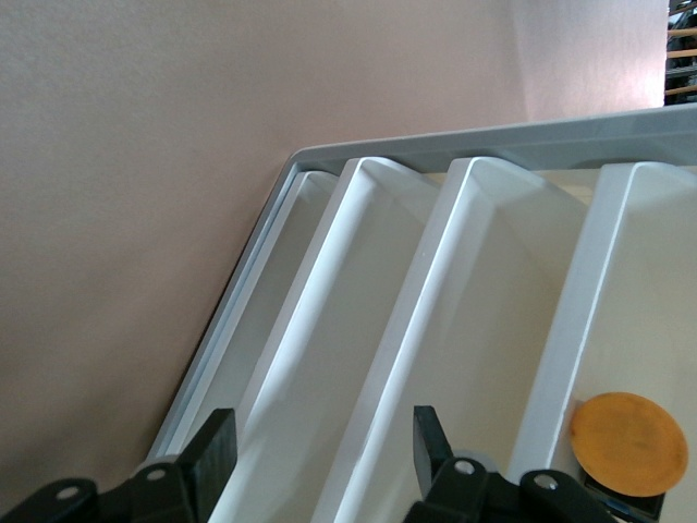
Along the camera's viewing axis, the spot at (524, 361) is eight inches out.
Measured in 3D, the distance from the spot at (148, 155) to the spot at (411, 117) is ten inches.
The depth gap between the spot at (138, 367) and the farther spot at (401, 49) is five inches.
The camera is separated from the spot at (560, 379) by six inches.
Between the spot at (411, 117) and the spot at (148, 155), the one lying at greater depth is the spot at (411, 117).
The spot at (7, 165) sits eight inches from the camera.
